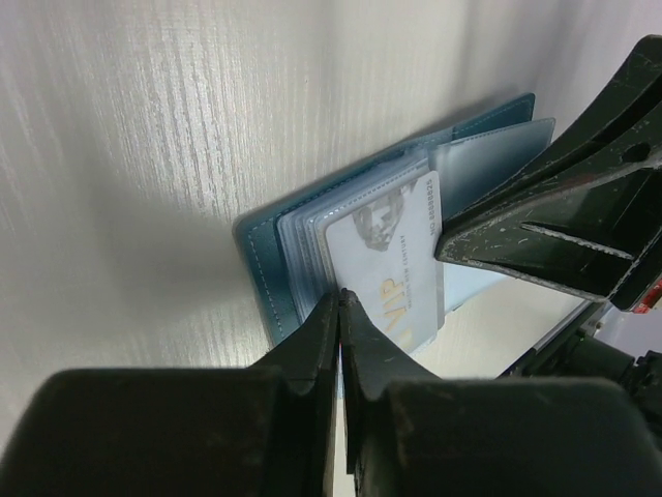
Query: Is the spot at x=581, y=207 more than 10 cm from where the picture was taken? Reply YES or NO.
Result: YES
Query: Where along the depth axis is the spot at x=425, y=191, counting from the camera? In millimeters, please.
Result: 152 mm
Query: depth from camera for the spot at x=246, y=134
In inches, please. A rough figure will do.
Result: 5 in
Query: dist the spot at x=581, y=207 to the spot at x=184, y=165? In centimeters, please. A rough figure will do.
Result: 16 cm
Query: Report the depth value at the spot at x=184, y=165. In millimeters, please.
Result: 107 mm
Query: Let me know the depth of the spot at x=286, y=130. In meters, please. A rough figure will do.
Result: 0.12 m
